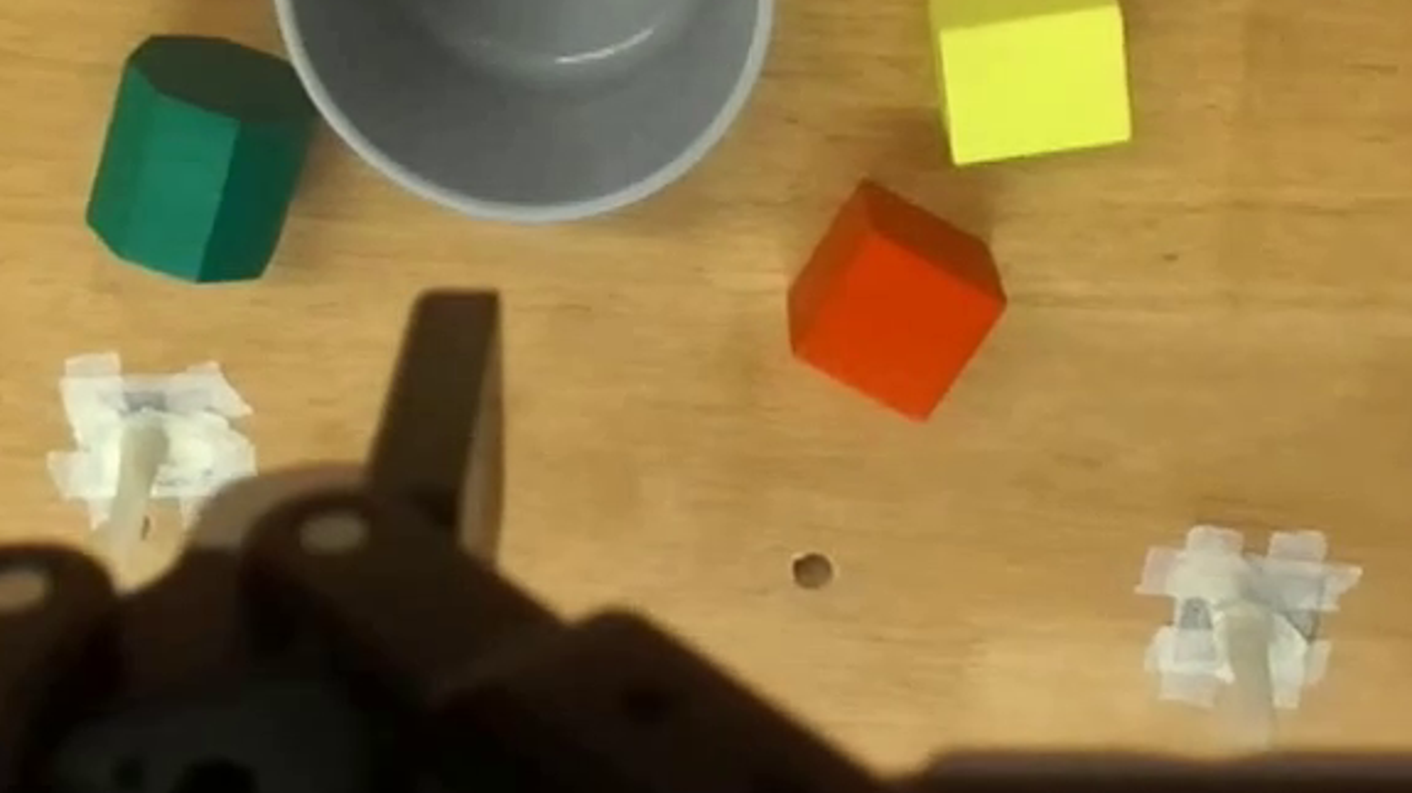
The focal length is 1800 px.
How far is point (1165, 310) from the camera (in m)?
0.389
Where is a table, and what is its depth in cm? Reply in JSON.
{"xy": [1015, 462], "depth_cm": 40.3}
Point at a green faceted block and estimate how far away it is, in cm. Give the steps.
Location: (200, 163)
Endpoints: (170, 278), (233, 43)
Span in pixels = √((233 − 170)² + (278 − 43)²) = 243 px
Physical span ≈ 5.0 cm
Depth = focal length × physical span / span in pixels = 1800 × 5.0 / 243 = 37.0 cm
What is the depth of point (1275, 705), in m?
0.422
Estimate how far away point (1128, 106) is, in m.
0.373
